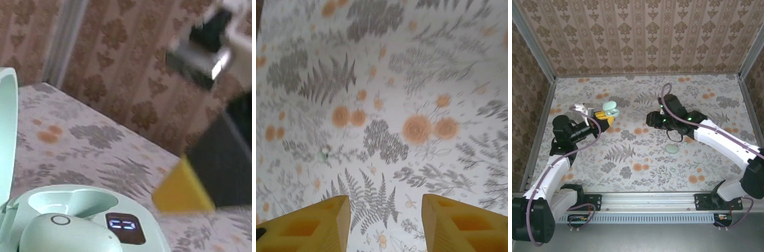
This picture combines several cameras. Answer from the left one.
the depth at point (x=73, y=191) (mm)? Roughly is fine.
108 mm
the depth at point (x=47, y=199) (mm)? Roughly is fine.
103 mm
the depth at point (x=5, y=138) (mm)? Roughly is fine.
108 mm
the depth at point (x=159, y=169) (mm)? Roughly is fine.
746 mm
